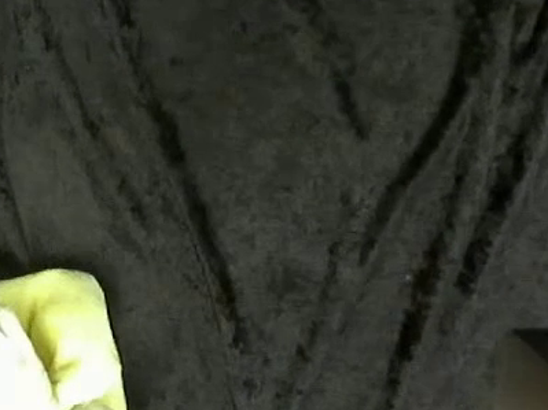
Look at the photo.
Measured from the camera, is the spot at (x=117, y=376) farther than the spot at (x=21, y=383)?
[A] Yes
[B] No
[A] Yes

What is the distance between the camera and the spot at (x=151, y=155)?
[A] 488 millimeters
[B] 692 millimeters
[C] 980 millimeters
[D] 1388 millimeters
[A] 488 millimeters

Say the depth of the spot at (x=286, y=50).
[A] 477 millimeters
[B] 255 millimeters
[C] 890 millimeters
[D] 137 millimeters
[A] 477 millimeters

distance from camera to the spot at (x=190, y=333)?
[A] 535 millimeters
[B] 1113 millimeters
[A] 535 millimeters

